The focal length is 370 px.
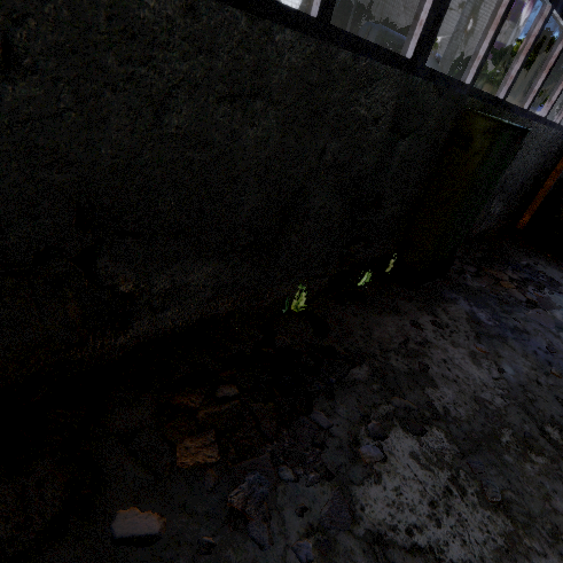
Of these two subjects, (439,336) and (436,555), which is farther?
(439,336)

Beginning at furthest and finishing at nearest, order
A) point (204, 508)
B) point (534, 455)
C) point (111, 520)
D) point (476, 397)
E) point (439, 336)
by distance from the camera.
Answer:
point (439, 336) → point (476, 397) → point (534, 455) → point (204, 508) → point (111, 520)

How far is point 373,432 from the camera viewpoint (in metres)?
3.16

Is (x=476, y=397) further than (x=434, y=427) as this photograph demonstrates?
Yes

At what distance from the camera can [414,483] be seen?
283 cm

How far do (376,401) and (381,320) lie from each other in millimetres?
1475

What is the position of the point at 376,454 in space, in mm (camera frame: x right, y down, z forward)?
(808, 1469, 2937)

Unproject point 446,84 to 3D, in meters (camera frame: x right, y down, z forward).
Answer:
(1.82, -2.14, 4.14)

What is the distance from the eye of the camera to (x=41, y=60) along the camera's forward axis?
1768 mm

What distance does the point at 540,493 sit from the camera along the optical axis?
303cm

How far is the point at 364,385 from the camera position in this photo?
3.65m

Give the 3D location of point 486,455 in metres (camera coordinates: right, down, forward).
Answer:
(1.95, 1.66, 3.25)

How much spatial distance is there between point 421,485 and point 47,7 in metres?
3.71

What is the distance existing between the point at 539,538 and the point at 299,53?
4080 mm

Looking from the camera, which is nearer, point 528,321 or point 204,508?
point 204,508

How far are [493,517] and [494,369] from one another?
7.05ft

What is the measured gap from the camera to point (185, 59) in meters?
2.16

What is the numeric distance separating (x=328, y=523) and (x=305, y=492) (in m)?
0.26

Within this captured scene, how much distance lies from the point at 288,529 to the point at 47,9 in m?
3.04

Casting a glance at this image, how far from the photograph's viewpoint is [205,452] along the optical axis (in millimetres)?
2515

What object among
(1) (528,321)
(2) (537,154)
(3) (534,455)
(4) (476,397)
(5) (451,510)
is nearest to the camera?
(5) (451,510)

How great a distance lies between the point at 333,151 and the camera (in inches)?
135

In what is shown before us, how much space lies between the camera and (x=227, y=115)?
2.52 m
